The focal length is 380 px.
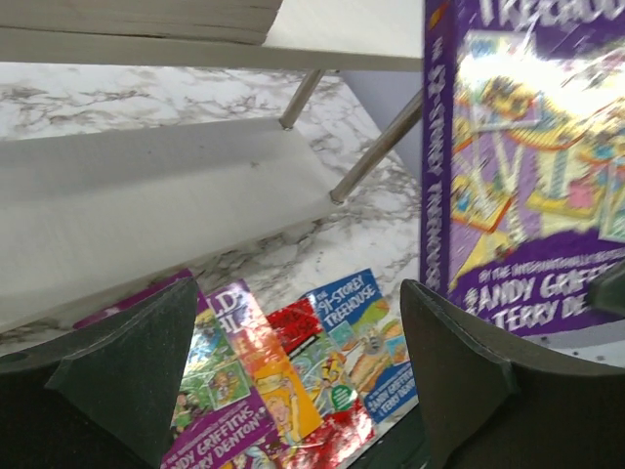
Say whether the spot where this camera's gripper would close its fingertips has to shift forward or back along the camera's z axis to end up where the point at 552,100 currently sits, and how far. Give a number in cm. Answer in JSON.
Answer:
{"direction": "forward", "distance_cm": 1.9}

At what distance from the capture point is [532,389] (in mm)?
59

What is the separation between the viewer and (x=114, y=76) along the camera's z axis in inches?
24.21

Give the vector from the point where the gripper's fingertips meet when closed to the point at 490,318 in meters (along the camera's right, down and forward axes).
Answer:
(0.086, 0.017, 0.022)

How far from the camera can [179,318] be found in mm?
127

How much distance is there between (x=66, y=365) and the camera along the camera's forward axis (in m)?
0.070

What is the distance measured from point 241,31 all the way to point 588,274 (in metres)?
0.214

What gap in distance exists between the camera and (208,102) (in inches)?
27.31

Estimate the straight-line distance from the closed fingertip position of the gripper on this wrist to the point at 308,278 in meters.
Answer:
0.450

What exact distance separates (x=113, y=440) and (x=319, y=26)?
0.880 ft

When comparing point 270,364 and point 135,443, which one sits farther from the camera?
point 270,364

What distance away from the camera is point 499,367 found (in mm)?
70

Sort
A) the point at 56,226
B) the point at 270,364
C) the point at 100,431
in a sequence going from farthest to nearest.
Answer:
the point at 270,364 → the point at 56,226 → the point at 100,431

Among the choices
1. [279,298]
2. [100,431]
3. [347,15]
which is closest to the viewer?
[100,431]

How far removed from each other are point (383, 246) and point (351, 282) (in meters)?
0.158

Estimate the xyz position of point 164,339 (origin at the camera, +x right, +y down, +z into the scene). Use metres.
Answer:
(-0.046, 0.030, 0.115)

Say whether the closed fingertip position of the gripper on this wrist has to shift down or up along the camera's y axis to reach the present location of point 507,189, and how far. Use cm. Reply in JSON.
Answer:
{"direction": "up", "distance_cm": 4.1}

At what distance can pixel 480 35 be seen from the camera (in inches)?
6.24

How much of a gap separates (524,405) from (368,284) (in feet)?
1.816

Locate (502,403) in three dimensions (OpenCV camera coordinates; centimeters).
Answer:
(3.4, 3.0, 6.9)

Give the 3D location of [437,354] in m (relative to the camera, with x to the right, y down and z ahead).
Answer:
(0.033, 0.032, 0.105)

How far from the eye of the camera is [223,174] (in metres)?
0.533

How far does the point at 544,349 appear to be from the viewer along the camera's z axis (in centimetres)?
8.2

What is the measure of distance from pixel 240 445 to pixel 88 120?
0.486 meters

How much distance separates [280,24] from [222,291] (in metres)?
0.320

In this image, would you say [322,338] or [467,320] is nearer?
[467,320]

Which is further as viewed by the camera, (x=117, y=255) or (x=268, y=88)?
(x=268, y=88)
